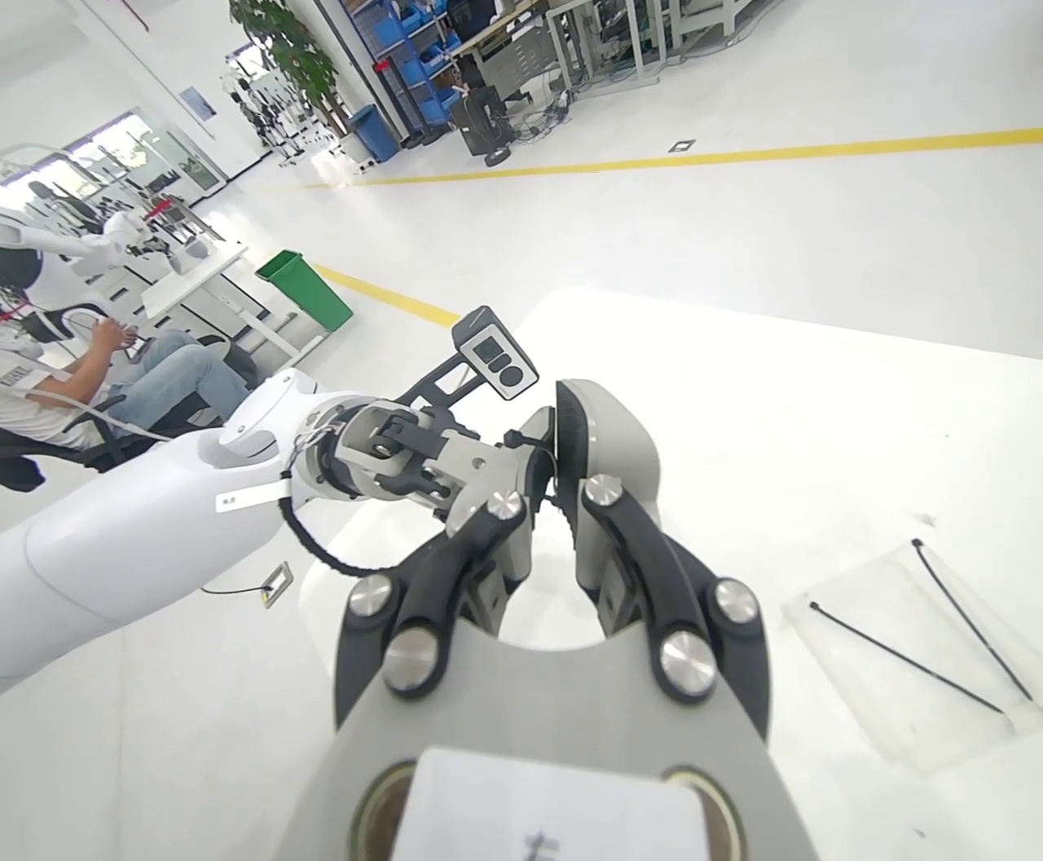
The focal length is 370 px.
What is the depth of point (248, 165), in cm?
498.8
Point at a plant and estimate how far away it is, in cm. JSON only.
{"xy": [270, 22], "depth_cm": 387.0}
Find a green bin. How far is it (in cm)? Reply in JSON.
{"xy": [288, 270], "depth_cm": 216.7}
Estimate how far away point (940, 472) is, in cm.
29.0
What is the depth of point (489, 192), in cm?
291.8
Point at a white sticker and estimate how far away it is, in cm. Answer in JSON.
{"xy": [473, 805], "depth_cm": 4.4}
